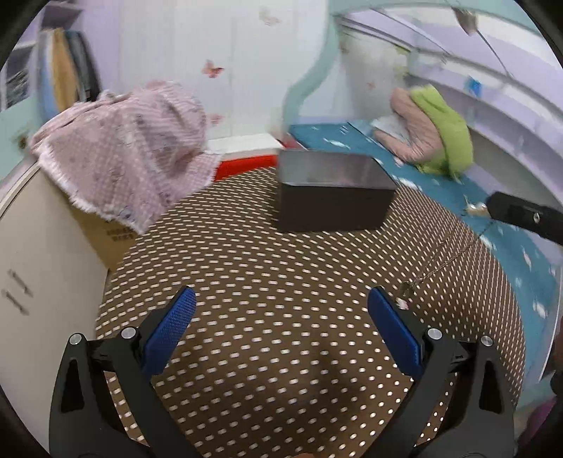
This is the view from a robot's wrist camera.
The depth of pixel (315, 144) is 1211 millimetres.
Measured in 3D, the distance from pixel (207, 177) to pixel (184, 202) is 890 millimetres.
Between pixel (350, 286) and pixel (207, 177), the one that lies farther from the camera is pixel (207, 177).
